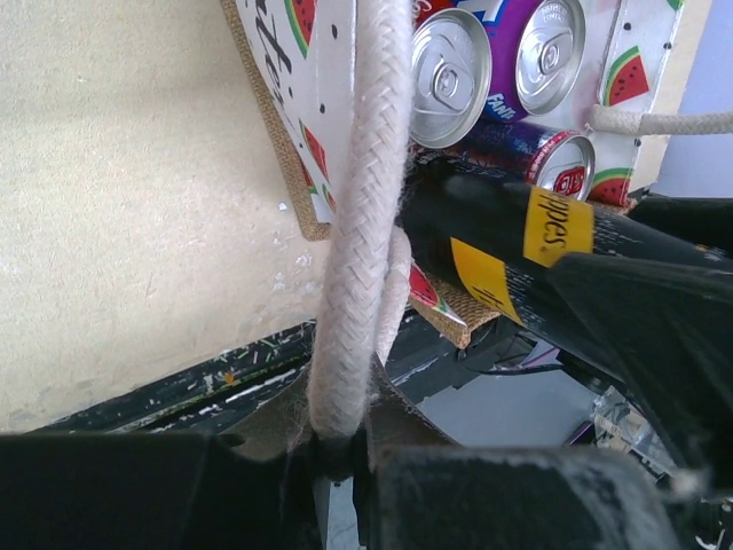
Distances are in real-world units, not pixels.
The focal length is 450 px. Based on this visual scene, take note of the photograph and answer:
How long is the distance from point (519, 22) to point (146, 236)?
22.1cm

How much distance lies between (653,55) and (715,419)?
0.185 m

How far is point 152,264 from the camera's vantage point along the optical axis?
0.860 ft

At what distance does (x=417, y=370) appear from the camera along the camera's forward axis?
446 millimetres

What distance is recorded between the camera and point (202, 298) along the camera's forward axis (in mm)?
290

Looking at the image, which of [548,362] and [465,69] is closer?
[465,69]

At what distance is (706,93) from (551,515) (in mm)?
687

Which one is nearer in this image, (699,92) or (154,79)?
(154,79)

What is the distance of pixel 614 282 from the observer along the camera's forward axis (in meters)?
0.132

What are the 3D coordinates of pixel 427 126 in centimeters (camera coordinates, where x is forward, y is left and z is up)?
(18.5, -2.3, 6.3)

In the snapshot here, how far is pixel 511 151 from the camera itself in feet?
0.737

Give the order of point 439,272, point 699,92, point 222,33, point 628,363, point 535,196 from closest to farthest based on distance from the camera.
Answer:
point 628,363 → point 535,196 → point 439,272 → point 222,33 → point 699,92

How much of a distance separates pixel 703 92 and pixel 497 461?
68.6cm

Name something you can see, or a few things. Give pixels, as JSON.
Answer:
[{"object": "handle", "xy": [367, 230]}]

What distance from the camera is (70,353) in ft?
0.844

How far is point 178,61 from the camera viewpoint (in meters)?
0.226

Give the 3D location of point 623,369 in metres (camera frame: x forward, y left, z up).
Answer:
(0.142, -0.081, -0.029)

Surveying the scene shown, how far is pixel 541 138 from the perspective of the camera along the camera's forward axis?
0.718 ft
